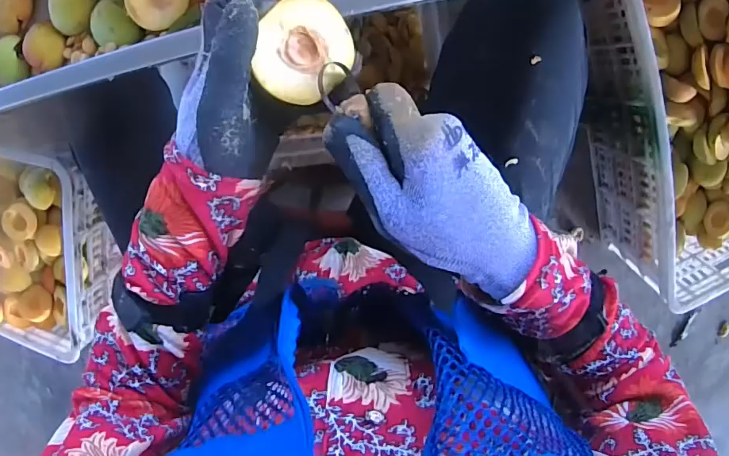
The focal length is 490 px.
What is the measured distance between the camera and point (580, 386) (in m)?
0.333

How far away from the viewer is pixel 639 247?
27.30 inches

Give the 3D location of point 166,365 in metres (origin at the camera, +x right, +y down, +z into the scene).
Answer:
(-0.138, 0.106, 0.328)

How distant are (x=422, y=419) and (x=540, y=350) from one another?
103mm

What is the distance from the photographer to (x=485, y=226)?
26.8 centimetres

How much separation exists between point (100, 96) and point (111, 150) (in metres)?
0.059

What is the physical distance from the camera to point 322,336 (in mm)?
409

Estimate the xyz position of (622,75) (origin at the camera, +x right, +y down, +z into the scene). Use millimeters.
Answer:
(376, -188, 601)

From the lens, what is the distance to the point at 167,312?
1.021 ft

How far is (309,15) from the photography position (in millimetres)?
272

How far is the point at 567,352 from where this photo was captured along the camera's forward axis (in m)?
0.321

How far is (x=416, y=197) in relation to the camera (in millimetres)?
260

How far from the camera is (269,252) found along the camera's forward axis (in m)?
0.486

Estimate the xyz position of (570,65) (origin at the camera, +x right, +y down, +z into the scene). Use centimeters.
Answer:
(20.5, -14.4, 42.6)
